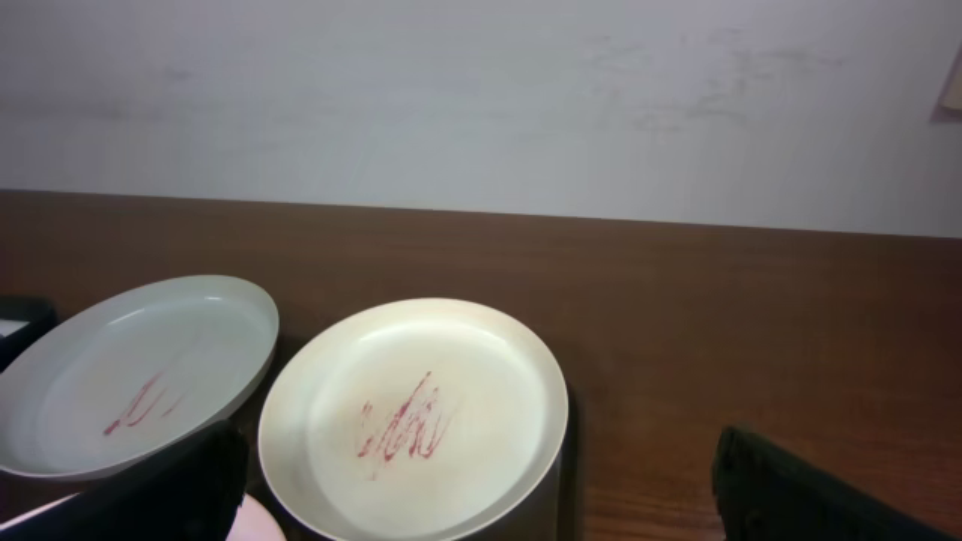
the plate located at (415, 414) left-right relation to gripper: left
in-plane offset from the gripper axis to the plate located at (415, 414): left by 1.6 inches, down by 5.7 inches
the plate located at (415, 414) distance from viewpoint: 12.3 inches
